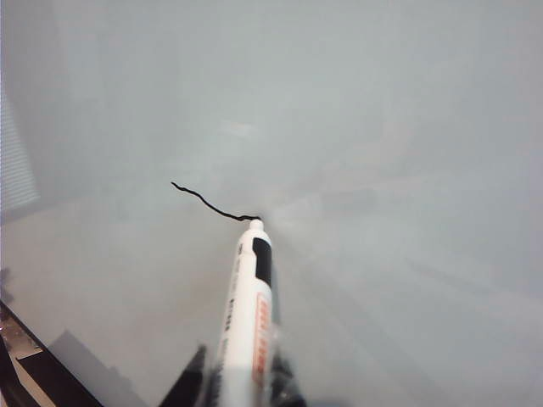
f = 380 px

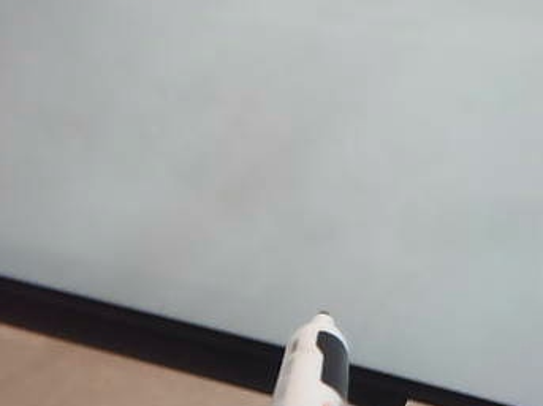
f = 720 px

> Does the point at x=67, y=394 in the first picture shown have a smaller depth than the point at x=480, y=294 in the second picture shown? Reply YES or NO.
NO
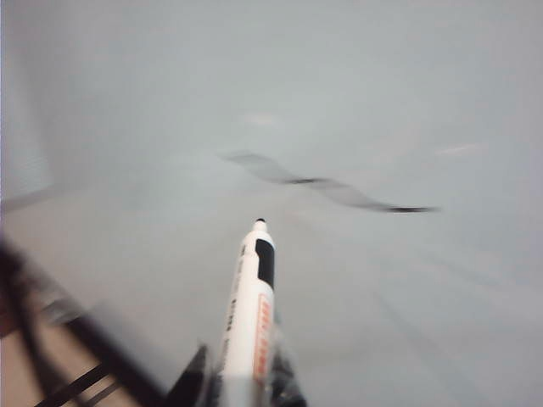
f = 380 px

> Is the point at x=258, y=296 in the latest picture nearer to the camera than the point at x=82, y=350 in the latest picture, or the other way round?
the point at x=258, y=296 in the latest picture
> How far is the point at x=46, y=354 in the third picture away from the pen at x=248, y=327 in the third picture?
0.973 meters
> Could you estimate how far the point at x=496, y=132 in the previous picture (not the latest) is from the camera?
0.315 meters
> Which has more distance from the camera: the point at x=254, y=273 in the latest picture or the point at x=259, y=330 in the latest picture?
the point at x=254, y=273 in the latest picture
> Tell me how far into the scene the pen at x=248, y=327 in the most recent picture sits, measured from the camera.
0.108 meters
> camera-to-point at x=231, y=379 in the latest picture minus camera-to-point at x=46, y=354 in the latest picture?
-0.792 meters
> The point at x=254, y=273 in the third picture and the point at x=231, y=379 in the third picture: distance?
0.050 meters
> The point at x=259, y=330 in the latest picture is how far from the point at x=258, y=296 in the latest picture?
0.014 meters
